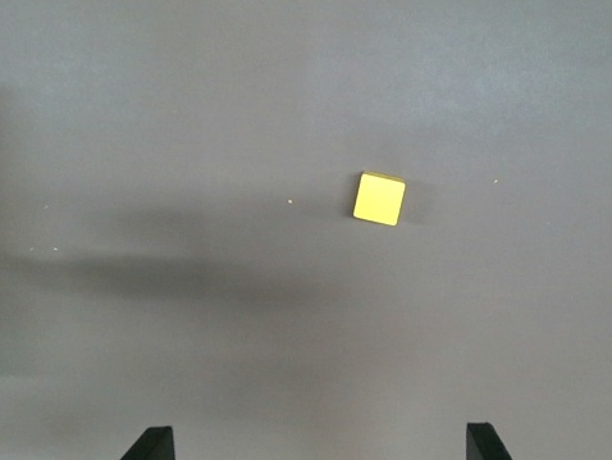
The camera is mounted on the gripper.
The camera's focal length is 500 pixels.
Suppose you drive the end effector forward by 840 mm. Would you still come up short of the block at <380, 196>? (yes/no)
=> no
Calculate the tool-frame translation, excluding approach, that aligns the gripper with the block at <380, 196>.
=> right by 4.4 cm and up by 7.7 cm
